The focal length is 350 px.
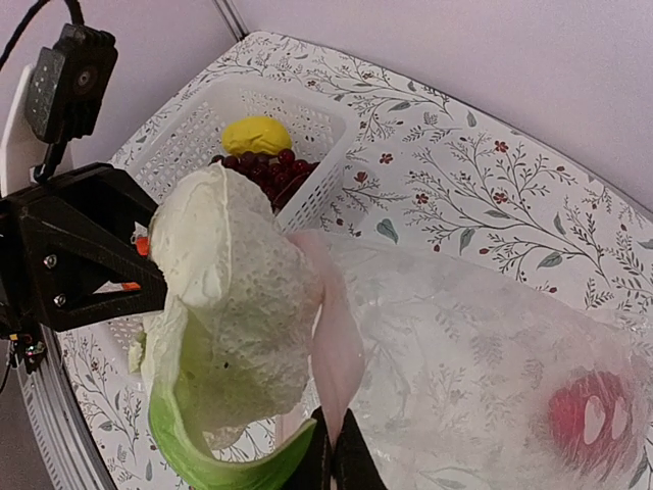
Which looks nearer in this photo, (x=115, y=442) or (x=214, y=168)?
(x=214, y=168)

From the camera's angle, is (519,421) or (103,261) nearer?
(103,261)

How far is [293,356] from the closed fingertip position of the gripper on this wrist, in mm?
26

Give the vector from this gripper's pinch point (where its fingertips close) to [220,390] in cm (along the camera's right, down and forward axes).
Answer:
(-3.7, -0.4, 1.1)

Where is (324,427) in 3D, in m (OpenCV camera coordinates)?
(-0.001, 0.046, 0.079)

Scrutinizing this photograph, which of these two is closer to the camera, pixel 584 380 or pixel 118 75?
pixel 584 380

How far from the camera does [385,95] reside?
468 mm

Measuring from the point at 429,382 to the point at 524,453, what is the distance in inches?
4.69

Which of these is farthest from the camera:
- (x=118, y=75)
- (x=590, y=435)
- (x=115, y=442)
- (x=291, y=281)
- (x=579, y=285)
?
(x=118, y=75)

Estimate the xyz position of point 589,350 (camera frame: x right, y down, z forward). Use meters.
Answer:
(0.252, 0.104, 0.259)

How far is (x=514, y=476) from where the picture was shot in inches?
9.23

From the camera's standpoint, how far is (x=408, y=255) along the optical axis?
14.10 inches

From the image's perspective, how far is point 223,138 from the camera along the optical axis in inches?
17.39

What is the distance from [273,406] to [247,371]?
1.8cm

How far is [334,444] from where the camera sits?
80 millimetres

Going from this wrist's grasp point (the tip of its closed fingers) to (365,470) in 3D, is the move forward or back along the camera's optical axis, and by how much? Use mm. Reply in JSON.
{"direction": "back", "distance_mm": 32}

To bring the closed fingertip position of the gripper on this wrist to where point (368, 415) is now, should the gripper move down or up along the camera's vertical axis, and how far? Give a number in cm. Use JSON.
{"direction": "down", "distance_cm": 11.1}

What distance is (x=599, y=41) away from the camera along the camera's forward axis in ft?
0.73

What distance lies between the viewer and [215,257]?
0.337ft

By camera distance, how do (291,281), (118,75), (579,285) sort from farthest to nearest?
(118,75), (579,285), (291,281)

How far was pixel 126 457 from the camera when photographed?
341mm

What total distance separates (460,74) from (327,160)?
0.838 feet

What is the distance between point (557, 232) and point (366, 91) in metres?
0.33

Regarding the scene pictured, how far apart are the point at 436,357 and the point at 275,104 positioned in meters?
0.33

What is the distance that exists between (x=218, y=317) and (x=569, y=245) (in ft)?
1.17

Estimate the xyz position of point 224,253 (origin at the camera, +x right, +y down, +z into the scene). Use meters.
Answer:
(-0.031, 0.003, 0.103)

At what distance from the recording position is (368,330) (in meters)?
0.34
